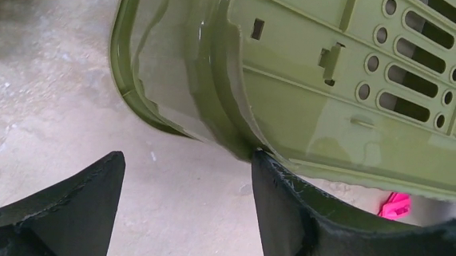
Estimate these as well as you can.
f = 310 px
On which side, left or right, of the fingers is the container near [328, 31]? Tell me briefly. -> right
Report the distance the container near [328, 31] lies ahead of the fingertips along the gripper's heading. Answer in a sentence. -> That'd be 0.055 m.
